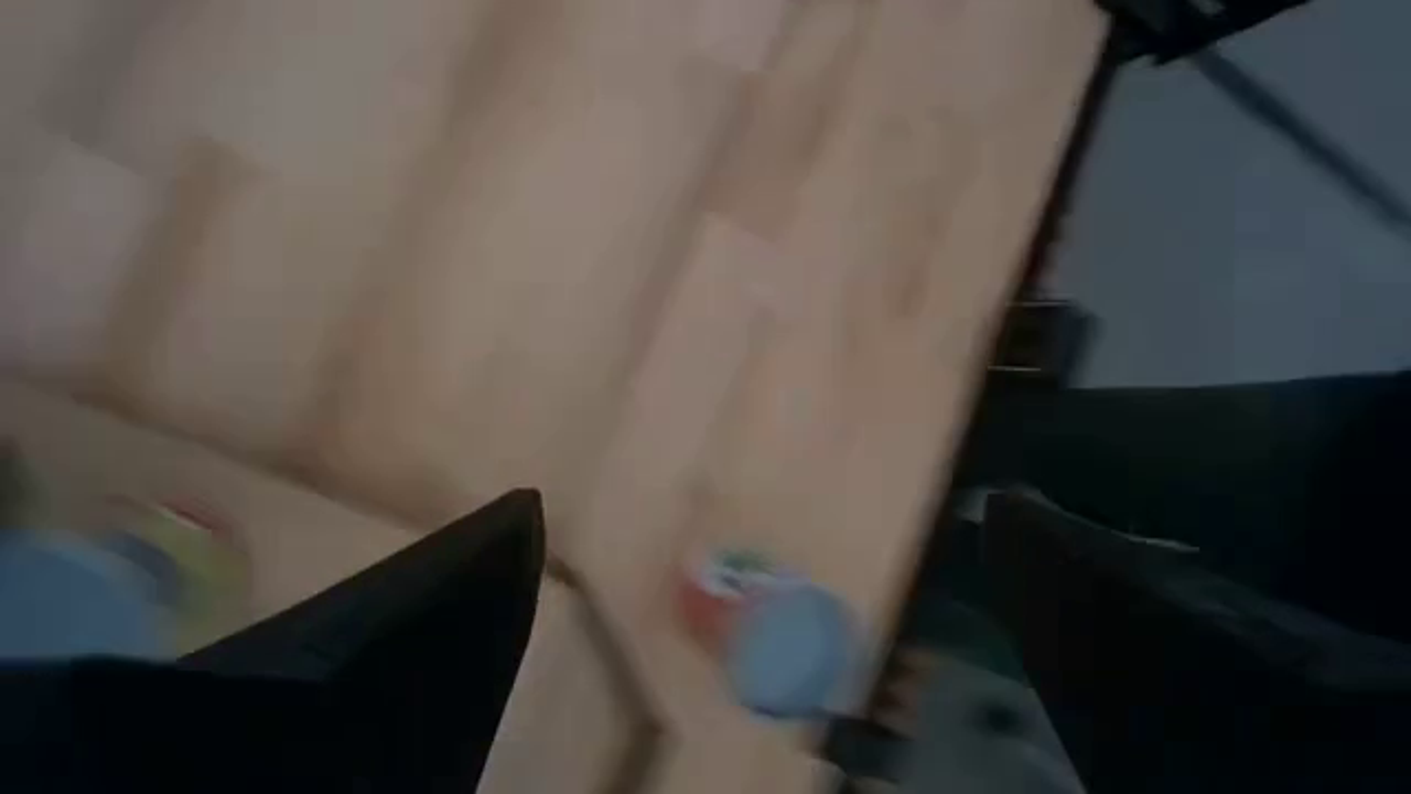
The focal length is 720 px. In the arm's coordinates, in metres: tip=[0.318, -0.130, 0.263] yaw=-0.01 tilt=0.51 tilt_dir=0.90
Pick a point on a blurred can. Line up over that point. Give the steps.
Blurred can: pixel (772, 631)
Where the gripper would land: (558, 465)
Gap right in the image ≈ 0.086 m
Gap up in the image ≈ -0.073 m
Image right, in the arm's axes = (cos(yaw), sin(yaw)) = (cos(-0.01), sin(-0.01)) = (1.000, -0.010)
Image up, in the arm's axes = (-sin(yaw), cos(yaw)) = (0.010, 1.000)
Move = gap right × image right + gap up × image up = 0.086 × (1.000, -0.010) + (-0.073) × (0.010, 1.000) = (0.085, -0.074) m
New position = tip + move = (0.318, -0.130) + (0.085, -0.074) = (0.403, -0.204) m
Distance to move = √(0.085² + (-0.074)²) = 0.113 m
Lined up before moving (within 0.02 m)? 0.113 ≥ 0.02, so no
